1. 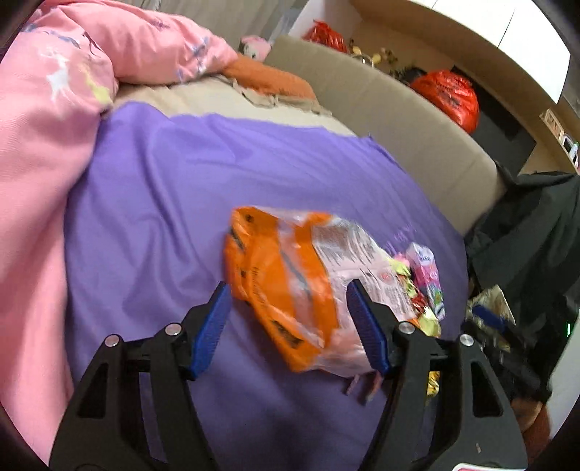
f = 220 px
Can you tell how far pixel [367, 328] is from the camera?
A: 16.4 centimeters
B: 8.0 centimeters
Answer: B
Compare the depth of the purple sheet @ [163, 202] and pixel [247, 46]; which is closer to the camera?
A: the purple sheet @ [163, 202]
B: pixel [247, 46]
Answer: A
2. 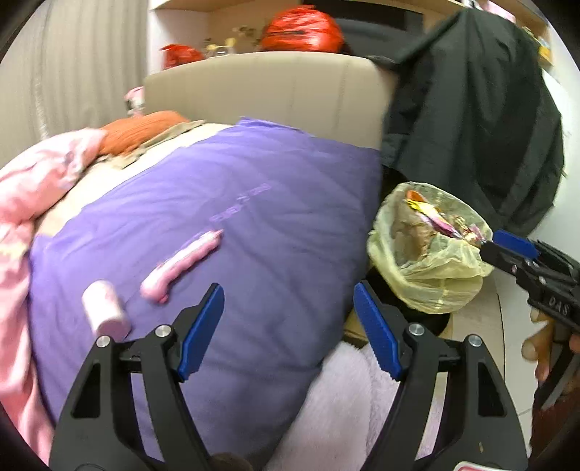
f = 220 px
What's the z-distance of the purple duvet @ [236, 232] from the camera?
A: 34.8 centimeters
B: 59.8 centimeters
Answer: A
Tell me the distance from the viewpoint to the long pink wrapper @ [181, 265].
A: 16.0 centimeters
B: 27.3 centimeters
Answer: B
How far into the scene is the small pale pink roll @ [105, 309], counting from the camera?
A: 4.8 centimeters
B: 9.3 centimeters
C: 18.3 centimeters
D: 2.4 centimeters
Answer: C
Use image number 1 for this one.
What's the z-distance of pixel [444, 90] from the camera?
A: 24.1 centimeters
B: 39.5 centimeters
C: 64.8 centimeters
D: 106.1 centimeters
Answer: C
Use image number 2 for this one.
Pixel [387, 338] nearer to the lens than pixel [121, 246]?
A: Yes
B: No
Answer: A
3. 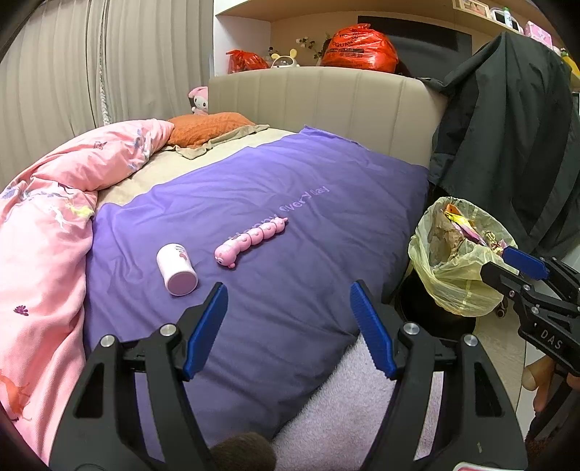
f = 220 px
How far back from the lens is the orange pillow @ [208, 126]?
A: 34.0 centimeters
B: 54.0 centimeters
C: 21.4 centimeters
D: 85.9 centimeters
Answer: D
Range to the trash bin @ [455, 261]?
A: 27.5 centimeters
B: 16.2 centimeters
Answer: A
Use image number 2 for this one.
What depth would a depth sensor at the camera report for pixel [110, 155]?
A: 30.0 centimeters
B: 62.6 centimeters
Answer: B
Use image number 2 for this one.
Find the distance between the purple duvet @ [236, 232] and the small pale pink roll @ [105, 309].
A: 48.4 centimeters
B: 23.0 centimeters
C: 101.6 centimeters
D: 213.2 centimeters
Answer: B
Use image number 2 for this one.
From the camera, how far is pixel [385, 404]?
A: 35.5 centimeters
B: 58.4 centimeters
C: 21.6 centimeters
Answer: C
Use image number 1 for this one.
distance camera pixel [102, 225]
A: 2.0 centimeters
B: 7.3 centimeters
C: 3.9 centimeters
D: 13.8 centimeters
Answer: D
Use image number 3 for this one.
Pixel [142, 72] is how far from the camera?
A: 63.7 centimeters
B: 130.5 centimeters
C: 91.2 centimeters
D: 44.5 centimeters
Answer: B
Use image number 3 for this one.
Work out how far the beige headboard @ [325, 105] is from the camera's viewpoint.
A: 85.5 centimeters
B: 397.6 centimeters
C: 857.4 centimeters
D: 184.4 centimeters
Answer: A
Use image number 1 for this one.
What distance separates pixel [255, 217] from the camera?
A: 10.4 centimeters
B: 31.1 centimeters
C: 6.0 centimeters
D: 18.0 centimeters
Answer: D
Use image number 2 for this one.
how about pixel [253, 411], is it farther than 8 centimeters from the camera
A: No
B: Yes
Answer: B
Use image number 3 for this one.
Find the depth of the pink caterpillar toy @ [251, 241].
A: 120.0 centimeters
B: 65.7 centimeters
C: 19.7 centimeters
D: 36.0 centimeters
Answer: D
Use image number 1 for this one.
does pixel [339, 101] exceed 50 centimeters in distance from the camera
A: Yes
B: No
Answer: A
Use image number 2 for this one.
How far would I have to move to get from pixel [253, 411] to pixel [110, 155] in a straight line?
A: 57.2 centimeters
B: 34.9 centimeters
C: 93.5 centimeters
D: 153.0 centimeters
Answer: C
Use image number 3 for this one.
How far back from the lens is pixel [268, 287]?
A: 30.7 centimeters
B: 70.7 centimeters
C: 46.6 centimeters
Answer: A
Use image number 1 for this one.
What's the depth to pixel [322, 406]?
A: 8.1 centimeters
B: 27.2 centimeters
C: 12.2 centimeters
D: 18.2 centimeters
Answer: C
